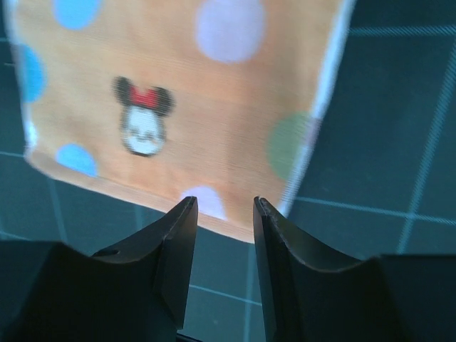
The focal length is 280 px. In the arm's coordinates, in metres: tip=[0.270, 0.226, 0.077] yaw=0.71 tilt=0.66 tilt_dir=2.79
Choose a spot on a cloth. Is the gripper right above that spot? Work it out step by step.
Cloth: pixel (159, 102)
Spot straight below the gripper: (252, 174)
Gap right in the picture ≈ -0.072 m
Gap up in the picture ≈ 0.047 m
Picture right, in the arm's axes = (cos(yaw), sin(yaw)) = (cos(0.71), sin(0.71)) = (0.758, 0.652)
Picture up, in the arm's axes = (-sin(yaw), cos(yaw)) = (-0.652, 0.758)
Move = gap right × picture right + gap up × picture up = -0.072 × (0.758, 0.652) + 0.047 × (-0.652, 0.758) = (-0.085, -0.011) m
New position = tip + move = (0.270, 0.226) + (-0.085, -0.011) = (0.185, 0.215) m
Distance to move = √((-0.085)² + (-0.011)²) = 0.086 m
Lined up (within 0.02 m)? 0.086 ≥ 0.02, so no
